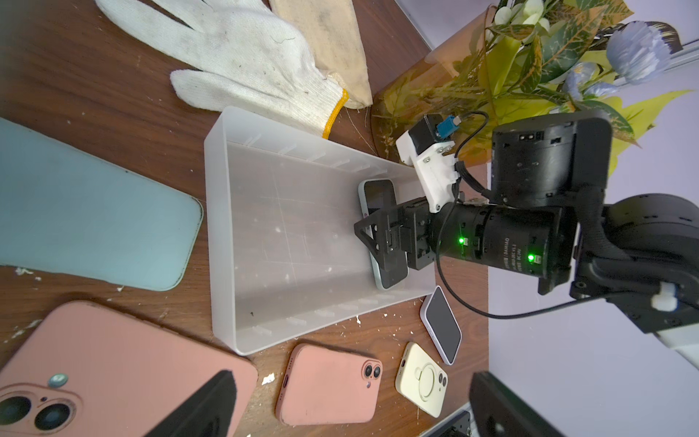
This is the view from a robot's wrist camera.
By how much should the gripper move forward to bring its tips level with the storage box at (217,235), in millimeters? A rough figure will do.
about 114mm

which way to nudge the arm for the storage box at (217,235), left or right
left

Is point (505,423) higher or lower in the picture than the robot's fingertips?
lower

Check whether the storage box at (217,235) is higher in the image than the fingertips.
yes

